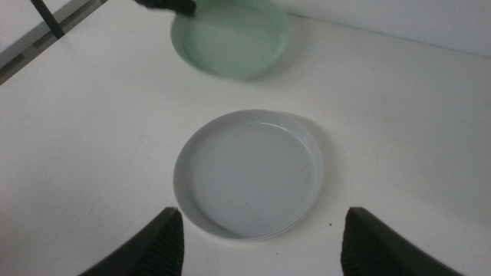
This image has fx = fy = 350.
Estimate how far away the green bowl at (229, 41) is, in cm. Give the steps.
Real size ≈ 18.8 cm
Opposite edges: (172, 39), (288, 39)
Size in pixels = 288 - 172 = 116 px
Depth = focal length · real size / size in pixels = 350 · 18.8 / 116 = 56.7 cm
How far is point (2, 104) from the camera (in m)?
0.63
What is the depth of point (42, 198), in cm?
48.4
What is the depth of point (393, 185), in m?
0.42
